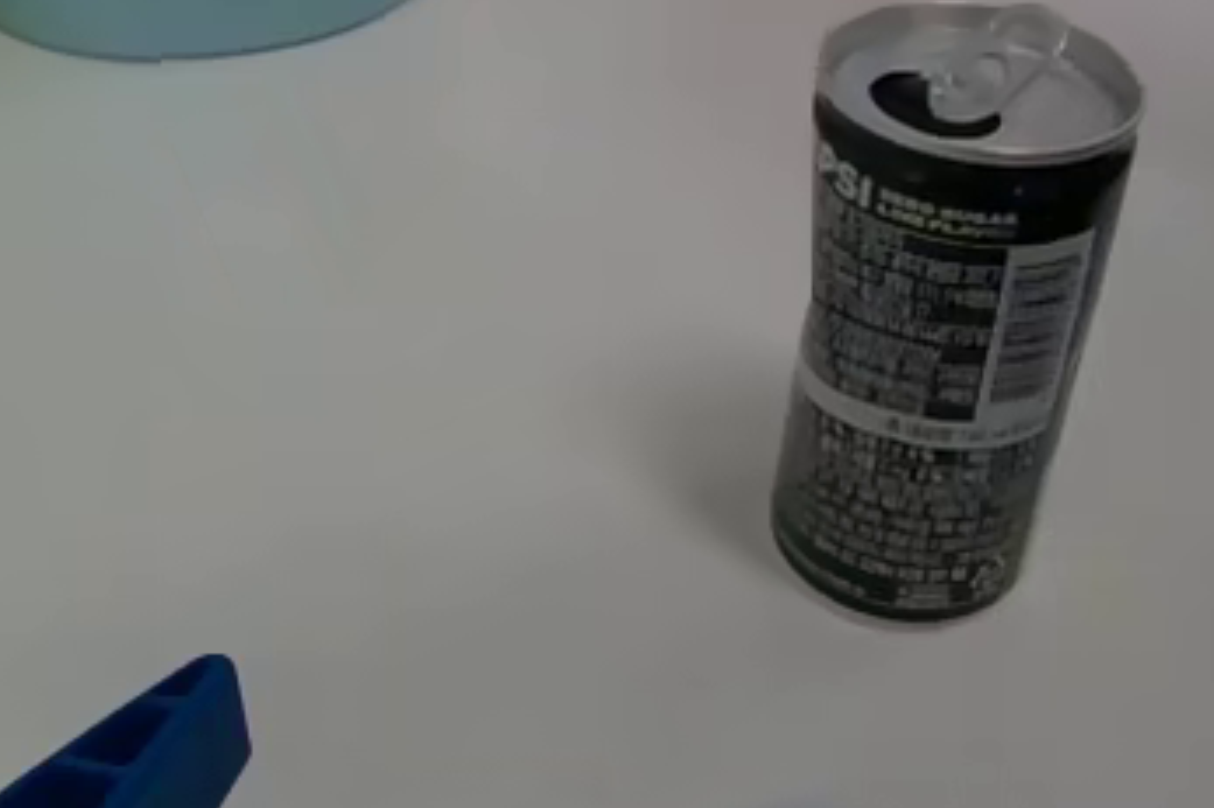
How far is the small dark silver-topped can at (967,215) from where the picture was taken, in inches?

It's about 8.0 in away.

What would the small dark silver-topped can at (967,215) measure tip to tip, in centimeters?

Best guess, 11.1 cm.

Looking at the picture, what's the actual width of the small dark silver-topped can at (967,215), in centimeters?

Looks like 4.4 cm.

